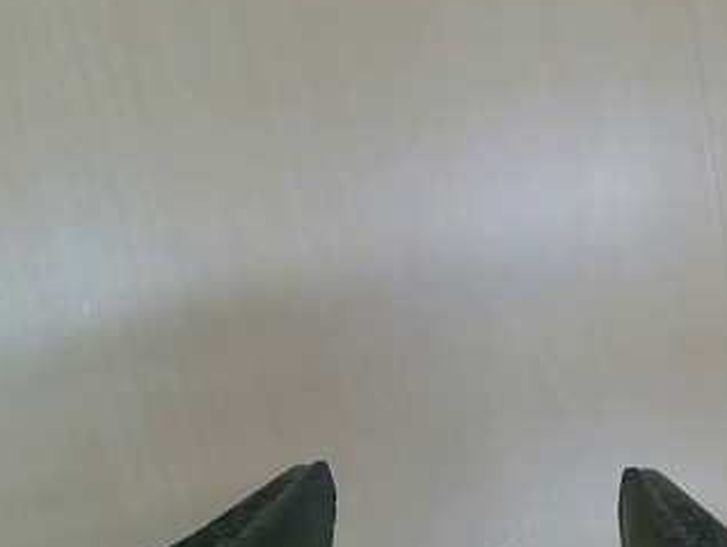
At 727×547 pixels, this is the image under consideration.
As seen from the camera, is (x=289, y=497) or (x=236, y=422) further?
(x=236, y=422)

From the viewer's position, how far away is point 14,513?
246 millimetres

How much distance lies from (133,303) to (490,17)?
134mm

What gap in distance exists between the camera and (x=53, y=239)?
252 mm

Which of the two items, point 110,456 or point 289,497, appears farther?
point 110,456

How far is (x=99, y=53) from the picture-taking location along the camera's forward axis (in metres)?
0.257

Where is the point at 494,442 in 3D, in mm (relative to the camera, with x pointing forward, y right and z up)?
(271, 40, -52)

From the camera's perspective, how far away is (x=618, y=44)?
0.287 meters

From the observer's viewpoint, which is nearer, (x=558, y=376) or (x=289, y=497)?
(x=289, y=497)

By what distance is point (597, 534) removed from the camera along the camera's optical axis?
10.88 inches

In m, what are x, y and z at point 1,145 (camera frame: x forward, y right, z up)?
(0.251, -0.091, 0.032)

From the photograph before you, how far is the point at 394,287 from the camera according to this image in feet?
0.880

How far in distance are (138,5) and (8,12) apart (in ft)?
0.103

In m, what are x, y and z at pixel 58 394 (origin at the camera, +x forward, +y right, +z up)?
(0.250, -0.080, -0.033)

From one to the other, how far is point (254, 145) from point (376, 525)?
0.114 metres

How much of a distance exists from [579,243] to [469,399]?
6.1 centimetres

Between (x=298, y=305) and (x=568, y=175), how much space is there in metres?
0.094

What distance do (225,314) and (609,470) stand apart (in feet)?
0.424

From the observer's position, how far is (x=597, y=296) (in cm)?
28.1

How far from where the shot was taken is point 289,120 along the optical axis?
10.46 inches

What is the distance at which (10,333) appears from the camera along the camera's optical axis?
24.9 centimetres
